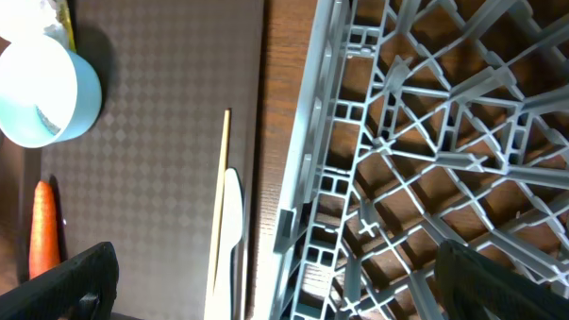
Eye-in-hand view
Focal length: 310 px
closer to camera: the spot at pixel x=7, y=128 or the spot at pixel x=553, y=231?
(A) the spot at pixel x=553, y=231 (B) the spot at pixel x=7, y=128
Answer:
(A) the spot at pixel x=553, y=231
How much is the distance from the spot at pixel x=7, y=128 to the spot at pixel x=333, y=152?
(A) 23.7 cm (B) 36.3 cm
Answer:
(B) 36.3 cm
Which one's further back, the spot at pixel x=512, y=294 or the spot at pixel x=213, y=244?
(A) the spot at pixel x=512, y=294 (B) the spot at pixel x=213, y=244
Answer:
(B) the spot at pixel x=213, y=244
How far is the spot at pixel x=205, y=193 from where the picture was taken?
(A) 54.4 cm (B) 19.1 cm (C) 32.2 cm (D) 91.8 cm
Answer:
(C) 32.2 cm
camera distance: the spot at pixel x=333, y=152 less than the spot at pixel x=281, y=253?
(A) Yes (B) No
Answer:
(B) No
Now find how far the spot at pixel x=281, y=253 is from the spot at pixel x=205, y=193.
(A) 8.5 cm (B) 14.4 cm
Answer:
(B) 14.4 cm
